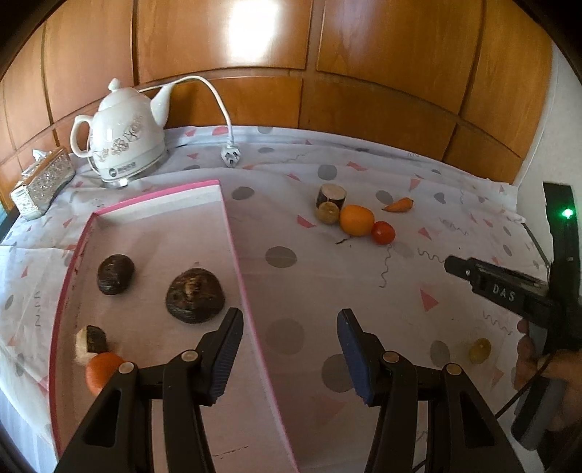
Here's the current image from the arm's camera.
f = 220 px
Q: Across, is the orange at 356,221 bigger than 3 cm? (Y/N)
A: Y
Q: Please identify which of the white kettle and the dark round fruit at 195,298 is nearest the camera. Reply in plain English.
A: Closer: the dark round fruit
Q: distance camera the orange at 356,221
Reply in plain English.
A: Roughly 23.9 cm from the viewpoint.
